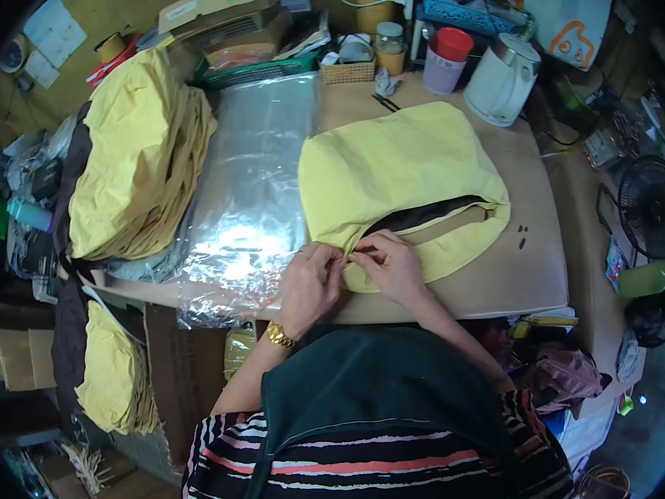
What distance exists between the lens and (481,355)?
1.020 ft

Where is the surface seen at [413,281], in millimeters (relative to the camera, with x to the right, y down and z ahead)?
(109, 43, 331)

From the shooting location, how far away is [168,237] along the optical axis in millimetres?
411

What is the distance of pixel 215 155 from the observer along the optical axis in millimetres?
480

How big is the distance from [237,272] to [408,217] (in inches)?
12.44

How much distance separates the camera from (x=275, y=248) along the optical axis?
43.6 cm

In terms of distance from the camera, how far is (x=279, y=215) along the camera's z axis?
0.449m

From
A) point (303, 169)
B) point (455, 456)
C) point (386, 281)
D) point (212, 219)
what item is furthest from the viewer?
point (212, 219)

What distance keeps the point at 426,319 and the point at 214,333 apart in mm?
915

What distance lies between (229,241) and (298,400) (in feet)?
1.025

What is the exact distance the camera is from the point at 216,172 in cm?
47.2

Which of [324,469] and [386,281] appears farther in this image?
[386,281]

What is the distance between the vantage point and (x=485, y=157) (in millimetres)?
370

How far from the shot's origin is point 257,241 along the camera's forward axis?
43.8 centimetres

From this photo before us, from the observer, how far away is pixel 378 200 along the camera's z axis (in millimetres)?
352

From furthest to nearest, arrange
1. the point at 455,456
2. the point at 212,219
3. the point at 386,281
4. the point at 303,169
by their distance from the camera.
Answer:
the point at 212,219 → the point at 303,169 → the point at 386,281 → the point at 455,456

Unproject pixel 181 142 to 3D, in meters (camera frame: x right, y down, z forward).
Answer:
(-0.284, -0.201, 0.387)

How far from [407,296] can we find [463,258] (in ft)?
0.478

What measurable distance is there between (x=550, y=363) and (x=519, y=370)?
0.093 meters

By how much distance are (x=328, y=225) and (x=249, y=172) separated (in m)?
0.220

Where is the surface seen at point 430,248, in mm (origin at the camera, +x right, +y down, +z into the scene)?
(165, -3, 410)

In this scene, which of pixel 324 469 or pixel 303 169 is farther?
pixel 303 169

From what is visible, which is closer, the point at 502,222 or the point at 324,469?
the point at 324,469
